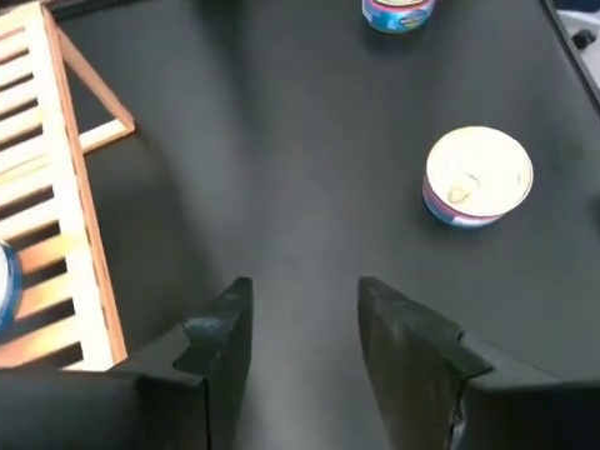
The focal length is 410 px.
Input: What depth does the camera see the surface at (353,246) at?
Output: 395 millimeters
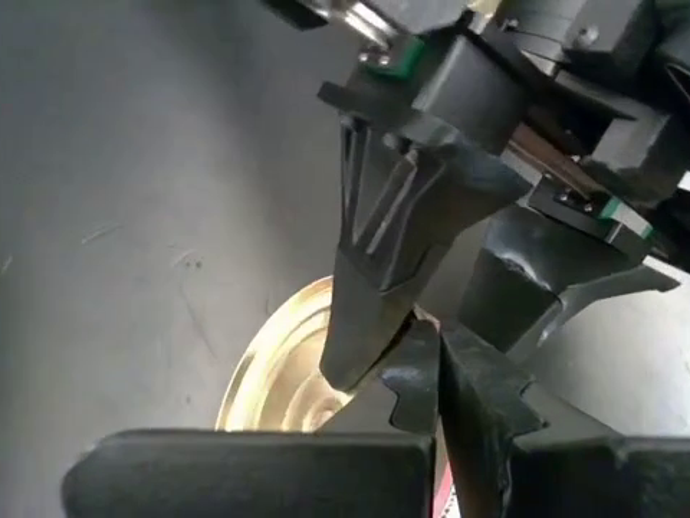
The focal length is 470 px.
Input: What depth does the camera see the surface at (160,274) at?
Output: 215 millimeters
